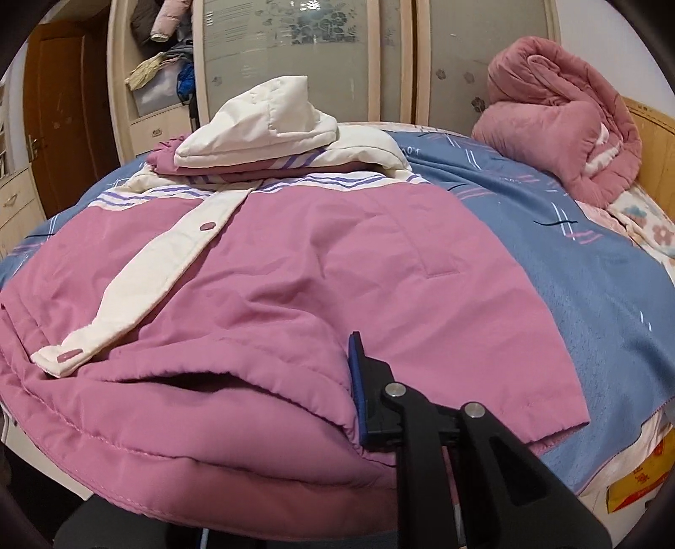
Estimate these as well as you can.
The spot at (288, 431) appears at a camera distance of 7.5 cm.
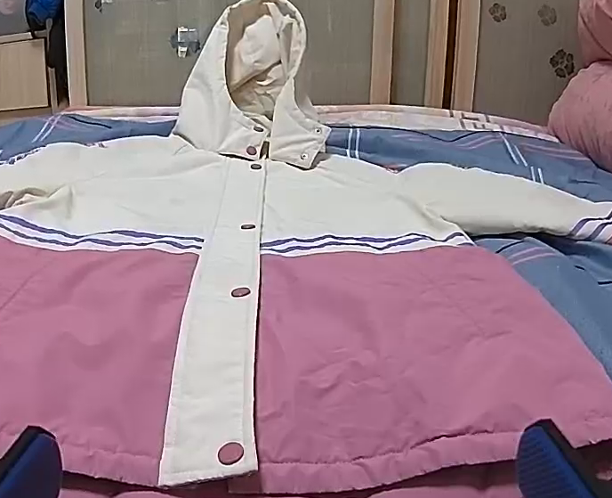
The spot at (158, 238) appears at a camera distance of 52.9 cm.
